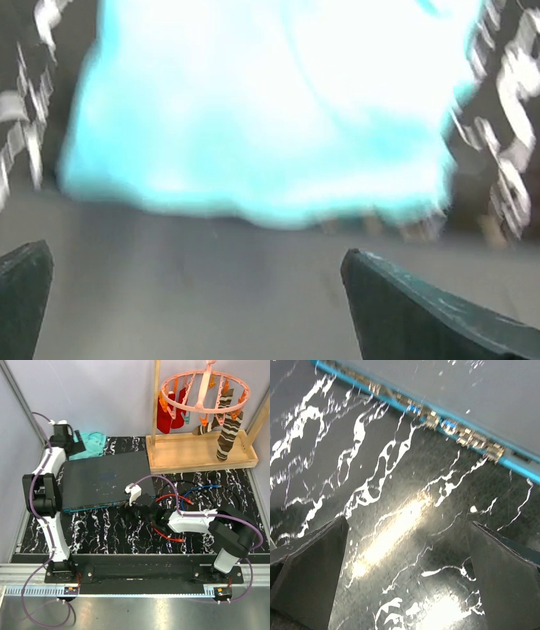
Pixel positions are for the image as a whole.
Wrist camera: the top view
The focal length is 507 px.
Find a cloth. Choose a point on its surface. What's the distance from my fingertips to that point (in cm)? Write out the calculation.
Where the fingertips would meet: at (200, 259), depth ~ 14.9 cm
Cloth: at (282, 48), depth ~ 25.0 cm
Forward = object depth - fingertip depth = 25.0 - 14.9 = 10.1 cm
Right of the fingertips ~ 4.0 cm
Down from the fingertips ~ -9.1 cm
Total distance = sqrt(forward**2 + right**2 + down**2) = sqrt(10.1**2 + 4.0**2 + (-9.1)**2) = 14.2 cm
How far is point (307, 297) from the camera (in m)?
0.227
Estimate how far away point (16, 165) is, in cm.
25.1
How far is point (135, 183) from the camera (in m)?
0.233
